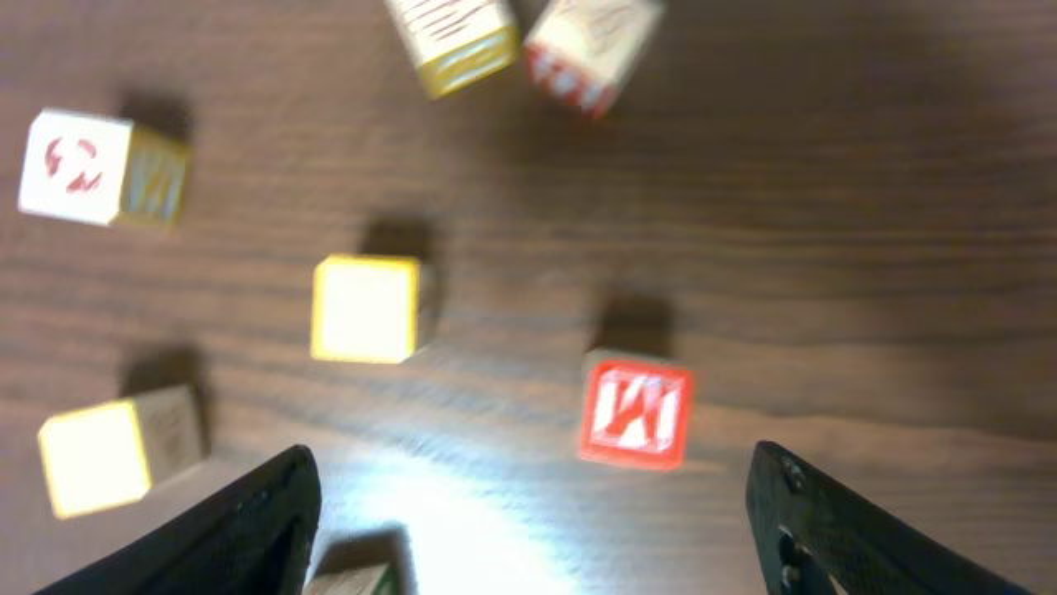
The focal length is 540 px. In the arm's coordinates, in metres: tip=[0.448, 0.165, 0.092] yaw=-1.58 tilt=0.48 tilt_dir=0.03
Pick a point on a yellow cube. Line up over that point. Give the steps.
Yellow cube: pixel (119, 445)
Where the gripper would land: (530, 404)
Error right in the picture: about -0.129 m
Error up in the picture: about -0.009 m
Picture right, in the arm's axes = (cos(yaw), sin(yaw)) = (cos(-1.58), sin(-1.58)) = (-0.009, -1.000)
Picture up, in the arm's axes = (-sin(yaw), cos(yaw)) = (1.000, -0.009)
Move = error right * picture right + error up * picture up = -0.129 * (-0.009, -1.000) + (-0.009) * (1.000, -0.009) = (-0.008, 0.129) m
Goal = tip + move = (0.448, 0.165) + (-0.008, 0.129) = (0.440, 0.294) m
Length of the move = sqrt((-0.008)^2 + 0.129^2) = 0.129 m
Lined up before the move (within 0.02 m)? 0.129 >= 0.02, so no
